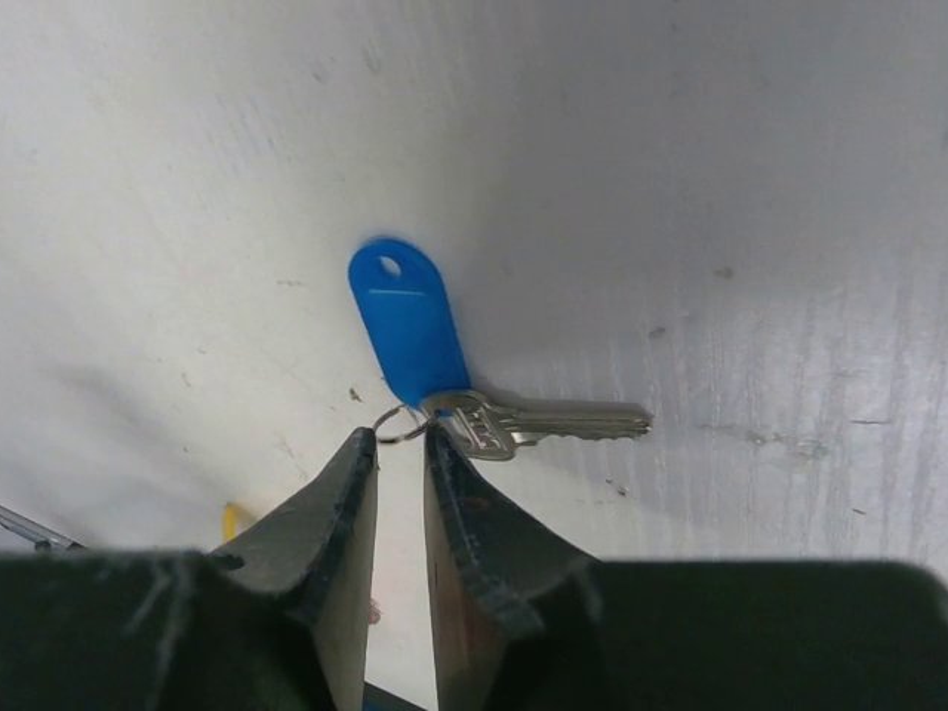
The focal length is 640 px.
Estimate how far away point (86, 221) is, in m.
0.184
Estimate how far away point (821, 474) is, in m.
0.114
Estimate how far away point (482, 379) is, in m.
0.144
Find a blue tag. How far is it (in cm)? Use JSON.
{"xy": [393, 274], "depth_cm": 13.4}
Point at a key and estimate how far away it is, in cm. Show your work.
Position in the image: (493, 428)
Edges: (446, 422), (631, 438)
Size in pixels = √((631 − 446)² + (438 − 422)²) = 186 px
Physical size ≈ 4.3 cm
Depth = focal length × physical size / size in pixels = 640 × 4.3 / 186 = 14.8 cm
